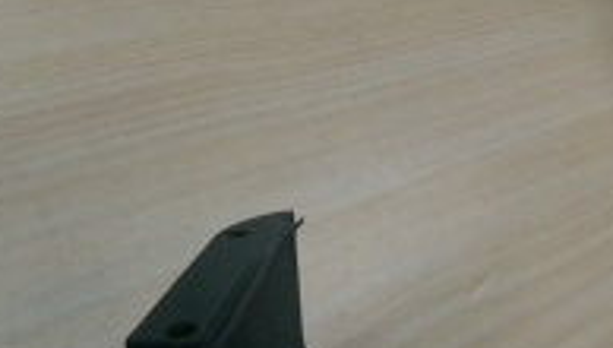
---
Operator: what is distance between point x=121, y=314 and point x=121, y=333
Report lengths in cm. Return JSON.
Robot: {"value_cm": 0.4}
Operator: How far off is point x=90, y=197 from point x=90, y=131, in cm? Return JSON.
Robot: {"value_cm": 1.6}
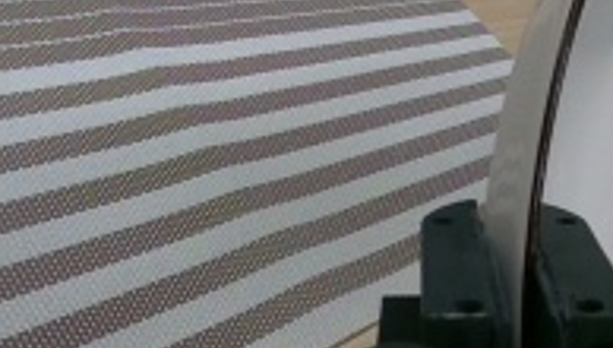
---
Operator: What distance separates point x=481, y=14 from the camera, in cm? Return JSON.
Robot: {"value_cm": 44.2}
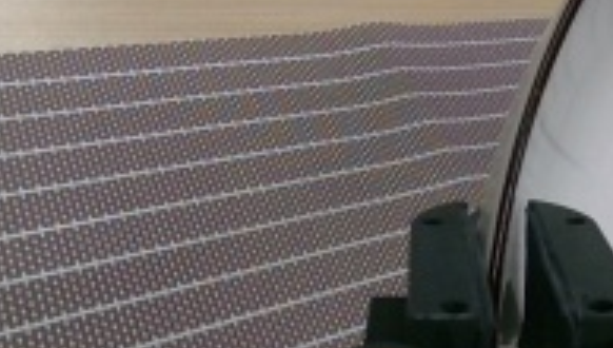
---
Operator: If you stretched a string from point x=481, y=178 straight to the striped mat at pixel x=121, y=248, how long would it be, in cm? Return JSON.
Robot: {"value_cm": 12.0}
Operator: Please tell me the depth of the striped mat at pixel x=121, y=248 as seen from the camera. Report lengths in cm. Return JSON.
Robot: {"value_cm": 19.4}
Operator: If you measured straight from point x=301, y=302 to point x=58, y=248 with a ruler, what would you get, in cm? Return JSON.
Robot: {"value_cm": 6.4}
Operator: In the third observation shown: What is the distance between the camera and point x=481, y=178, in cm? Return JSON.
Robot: {"value_cm": 23.9}
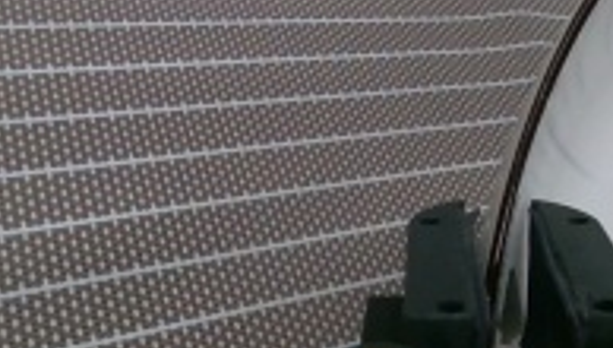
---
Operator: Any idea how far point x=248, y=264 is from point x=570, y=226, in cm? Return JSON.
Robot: {"value_cm": 8.0}
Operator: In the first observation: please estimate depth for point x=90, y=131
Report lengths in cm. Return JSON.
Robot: {"value_cm": 14.9}
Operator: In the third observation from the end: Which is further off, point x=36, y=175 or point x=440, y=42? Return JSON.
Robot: {"value": "point x=440, y=42"}
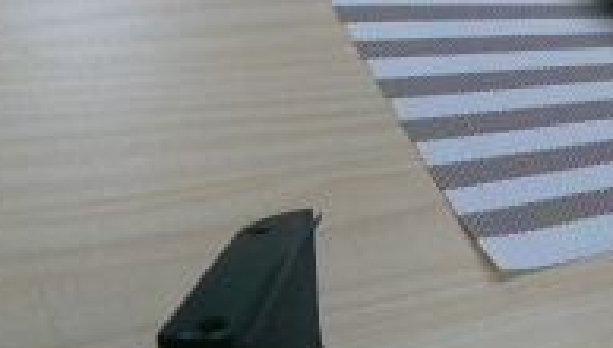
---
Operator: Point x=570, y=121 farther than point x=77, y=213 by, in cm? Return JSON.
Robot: {"value_cm": 6.8}
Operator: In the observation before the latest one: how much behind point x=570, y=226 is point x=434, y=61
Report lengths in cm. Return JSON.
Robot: {"value_cm": 11.1}
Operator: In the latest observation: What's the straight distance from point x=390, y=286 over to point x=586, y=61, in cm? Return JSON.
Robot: {"value_cm": 16.9}
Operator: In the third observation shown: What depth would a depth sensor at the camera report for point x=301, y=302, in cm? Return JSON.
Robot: {"value_cm": 19.5}
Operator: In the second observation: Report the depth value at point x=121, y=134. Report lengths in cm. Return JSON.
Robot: {"value_cm": 27.8}
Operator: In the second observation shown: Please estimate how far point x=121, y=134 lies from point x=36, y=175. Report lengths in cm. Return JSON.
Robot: {"value_cm": 3.6}
